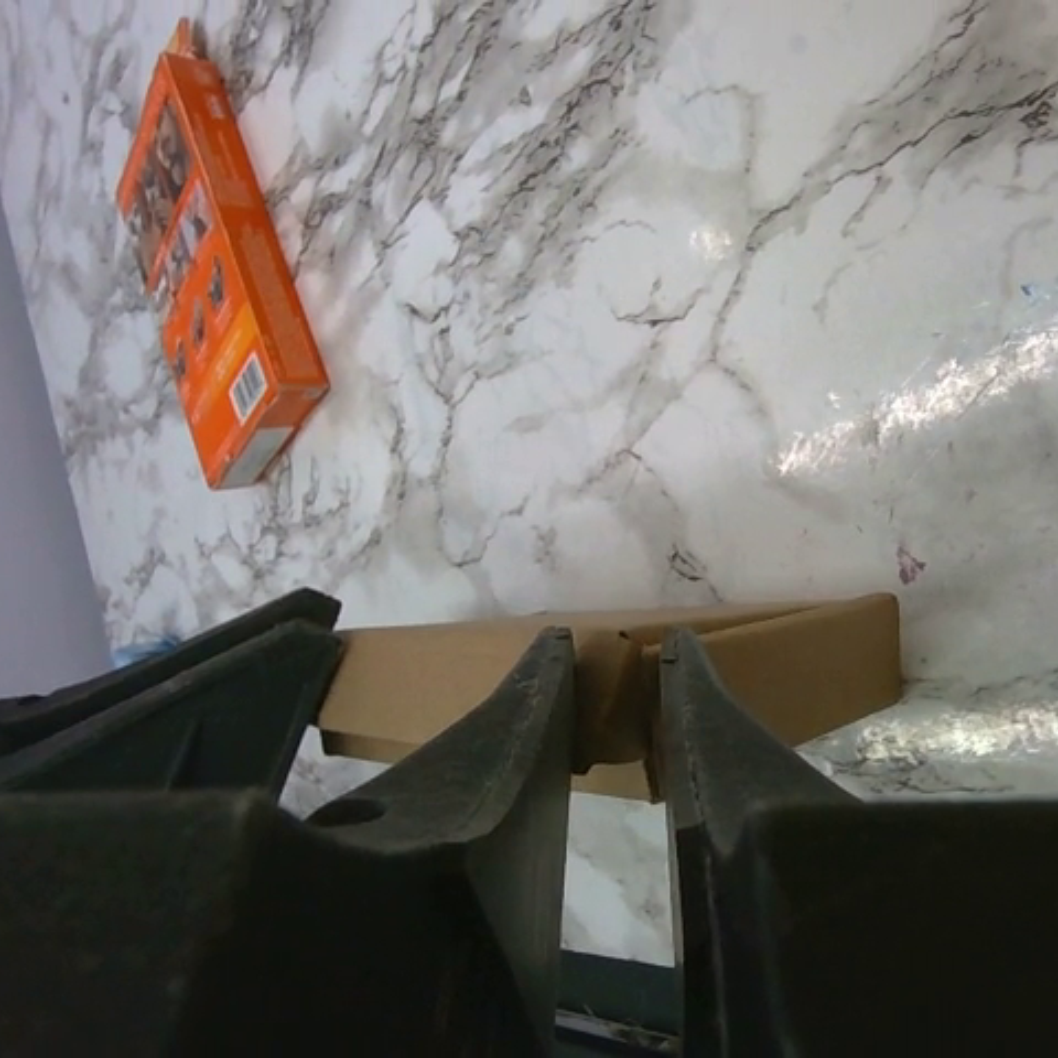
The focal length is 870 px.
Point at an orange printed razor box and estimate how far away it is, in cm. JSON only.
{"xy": [239, 342], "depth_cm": 37.1}
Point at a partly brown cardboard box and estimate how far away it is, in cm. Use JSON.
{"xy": [812, 666], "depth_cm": 17.4}
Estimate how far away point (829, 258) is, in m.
0.201
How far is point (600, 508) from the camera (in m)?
0.267
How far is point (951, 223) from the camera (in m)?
0.181
